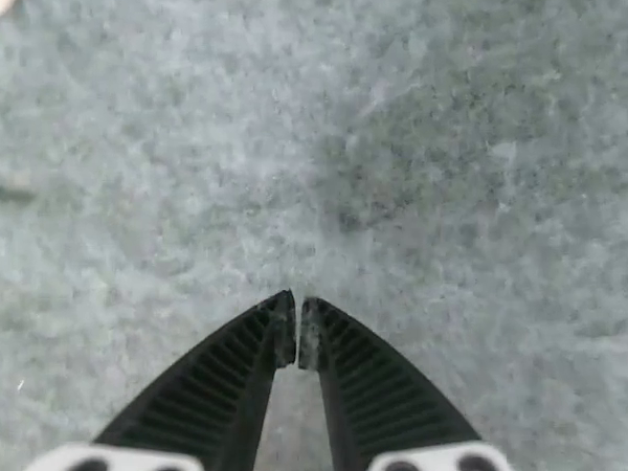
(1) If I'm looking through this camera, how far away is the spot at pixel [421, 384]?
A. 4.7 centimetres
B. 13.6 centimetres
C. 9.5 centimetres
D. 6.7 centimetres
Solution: C. 9.5 centimetres
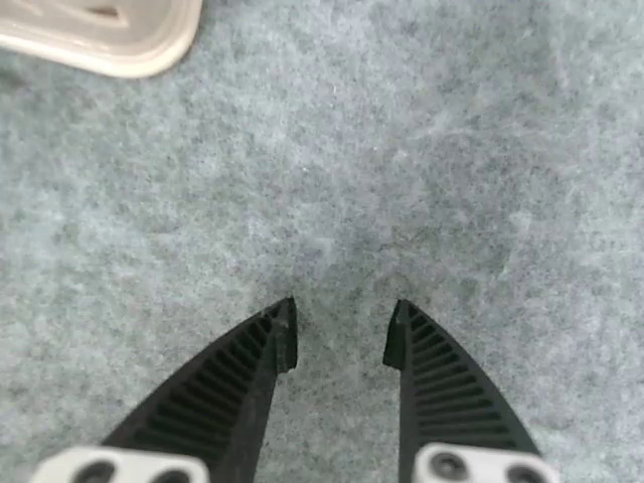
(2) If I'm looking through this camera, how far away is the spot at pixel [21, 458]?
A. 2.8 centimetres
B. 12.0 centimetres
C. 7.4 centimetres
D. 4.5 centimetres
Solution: B. 12.0 centimetres
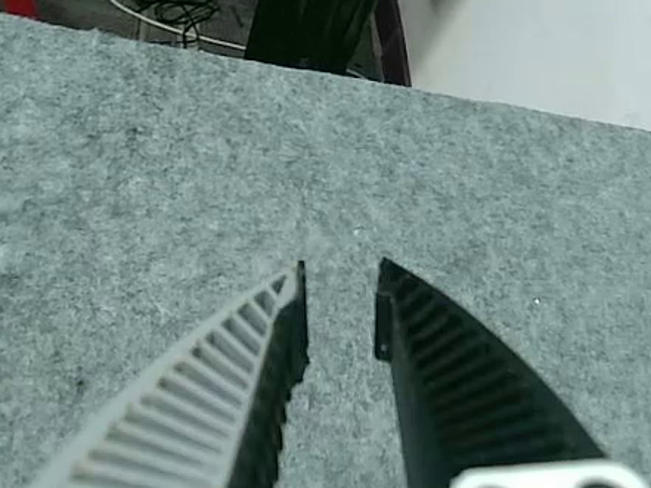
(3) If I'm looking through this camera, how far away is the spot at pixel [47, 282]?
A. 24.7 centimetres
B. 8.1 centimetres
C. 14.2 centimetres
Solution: A. 24.7 centimetres
